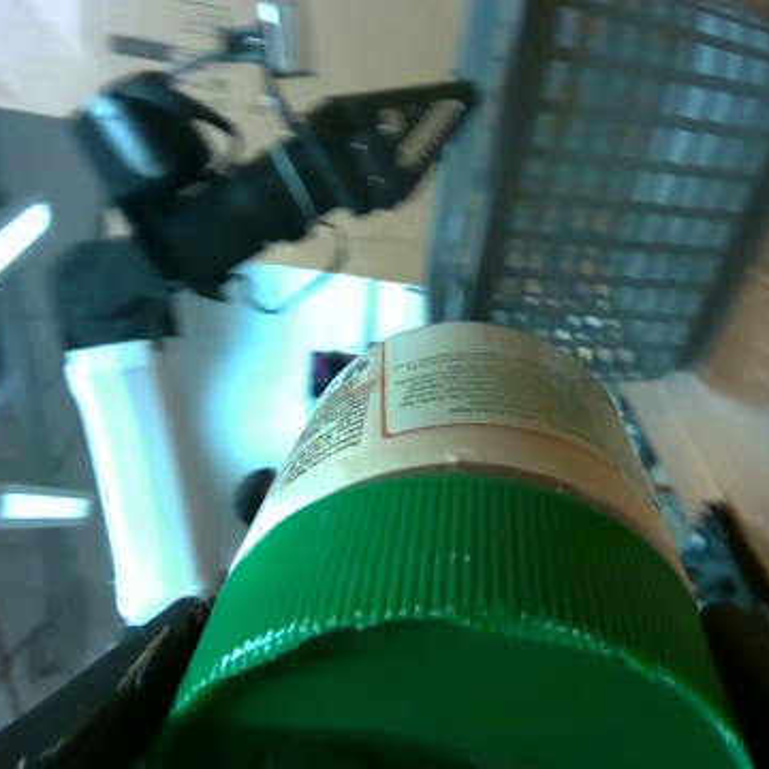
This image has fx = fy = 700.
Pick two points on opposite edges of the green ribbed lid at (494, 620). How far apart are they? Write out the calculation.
True size ≈ 5.6 cm
Edge pixels: (209, 622), (698, 620)
Size in the image = sqrt((698 - 209)^2 + (622 - 620)^2) = 489 px
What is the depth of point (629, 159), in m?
0.553
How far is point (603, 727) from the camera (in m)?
0.073
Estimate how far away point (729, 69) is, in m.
0.523
